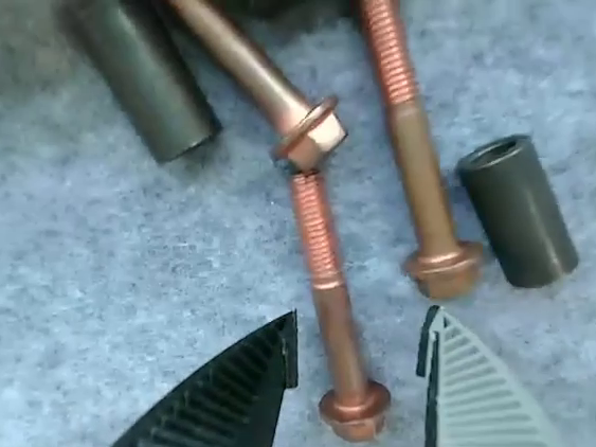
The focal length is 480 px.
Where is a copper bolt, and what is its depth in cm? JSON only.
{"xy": [354, 408], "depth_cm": 12.7}
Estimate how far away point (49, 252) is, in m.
0.127
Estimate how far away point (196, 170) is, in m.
0.120
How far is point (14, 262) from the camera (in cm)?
12.8
